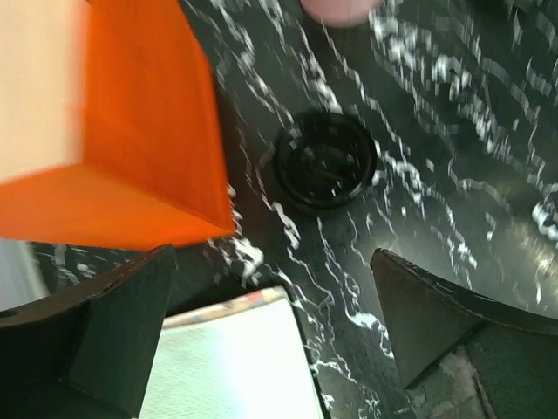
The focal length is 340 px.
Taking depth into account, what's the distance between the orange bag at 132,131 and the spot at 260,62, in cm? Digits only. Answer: 28.3
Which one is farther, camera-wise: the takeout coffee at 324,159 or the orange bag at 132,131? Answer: takeout coffee
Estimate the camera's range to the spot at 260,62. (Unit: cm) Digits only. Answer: 40.5
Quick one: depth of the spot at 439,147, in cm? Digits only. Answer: 37.0
